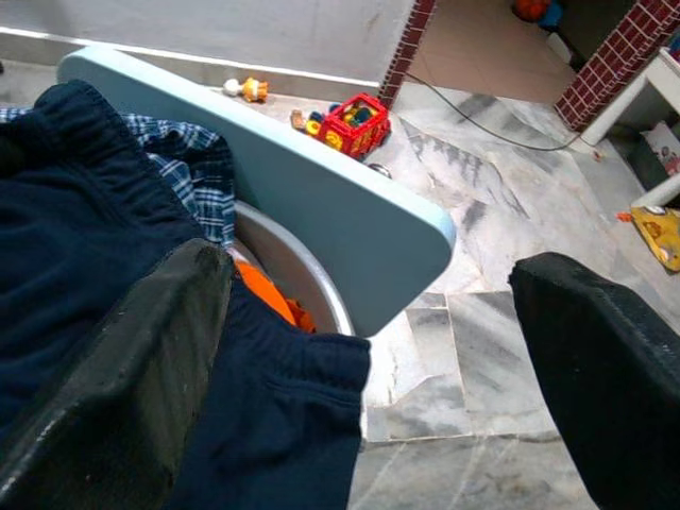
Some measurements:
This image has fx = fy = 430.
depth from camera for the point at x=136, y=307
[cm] 6.8 cm
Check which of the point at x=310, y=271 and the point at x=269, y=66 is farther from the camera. the point at x=269, y=66
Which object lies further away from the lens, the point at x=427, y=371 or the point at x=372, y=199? the point at x=427, y=371
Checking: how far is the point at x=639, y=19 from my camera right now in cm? 146.7 cm
